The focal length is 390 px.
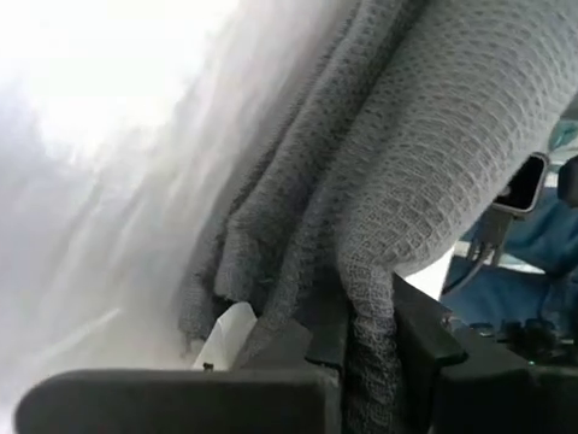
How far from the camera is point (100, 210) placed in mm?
89

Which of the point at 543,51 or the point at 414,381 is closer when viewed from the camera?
the point at 414,381

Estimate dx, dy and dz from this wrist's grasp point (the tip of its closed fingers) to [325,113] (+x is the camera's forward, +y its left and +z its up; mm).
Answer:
(15, 8, 53)

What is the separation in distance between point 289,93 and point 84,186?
0.069 meters

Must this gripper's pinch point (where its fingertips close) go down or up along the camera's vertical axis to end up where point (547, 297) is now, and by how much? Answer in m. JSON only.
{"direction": "down", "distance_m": 0.138}

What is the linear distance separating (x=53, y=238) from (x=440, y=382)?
0.078m

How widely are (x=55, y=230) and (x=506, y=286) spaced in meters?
0.861

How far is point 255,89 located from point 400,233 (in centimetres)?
5.9

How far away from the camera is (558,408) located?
0.033 metres

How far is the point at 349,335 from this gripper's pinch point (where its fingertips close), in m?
0.029

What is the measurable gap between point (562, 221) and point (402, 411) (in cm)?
78.3

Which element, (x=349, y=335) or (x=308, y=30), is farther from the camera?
(x=308, y=30)

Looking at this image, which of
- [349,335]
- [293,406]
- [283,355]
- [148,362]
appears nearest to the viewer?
[293,406]

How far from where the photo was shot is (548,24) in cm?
9.5

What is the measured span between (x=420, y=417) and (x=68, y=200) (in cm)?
8.0

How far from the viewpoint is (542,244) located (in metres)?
0.704

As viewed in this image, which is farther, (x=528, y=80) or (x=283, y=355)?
(x=528, y=80)

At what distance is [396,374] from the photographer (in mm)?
73

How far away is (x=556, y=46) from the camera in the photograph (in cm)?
9.5

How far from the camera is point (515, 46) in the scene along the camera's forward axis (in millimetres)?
96

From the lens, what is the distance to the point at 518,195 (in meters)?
0.265

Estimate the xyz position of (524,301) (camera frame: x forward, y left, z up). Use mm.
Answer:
(746, -477, -172)

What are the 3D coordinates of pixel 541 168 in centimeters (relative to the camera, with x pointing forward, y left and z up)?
(26.2, -17.9, 3.5)

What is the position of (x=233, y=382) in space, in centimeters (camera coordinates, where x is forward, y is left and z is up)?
(3.5, 0.5, -1.5)

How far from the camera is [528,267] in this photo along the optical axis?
2.450ft

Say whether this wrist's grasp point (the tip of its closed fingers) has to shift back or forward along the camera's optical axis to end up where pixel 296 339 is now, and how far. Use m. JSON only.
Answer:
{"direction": "back", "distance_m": 0.043}

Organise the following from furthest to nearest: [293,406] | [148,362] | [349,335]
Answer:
[148,362] → [349,335] → [293,406]
